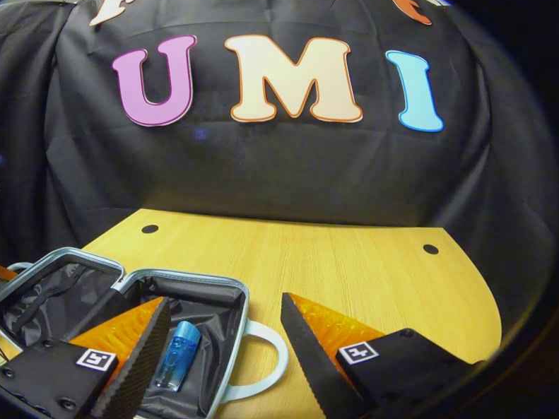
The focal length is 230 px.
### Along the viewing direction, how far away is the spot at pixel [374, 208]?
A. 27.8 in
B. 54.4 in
A. 27.8 in

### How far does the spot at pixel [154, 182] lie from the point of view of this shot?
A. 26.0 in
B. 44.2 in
A. 26.0 in

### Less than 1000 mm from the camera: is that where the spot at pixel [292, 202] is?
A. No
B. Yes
B. Yes

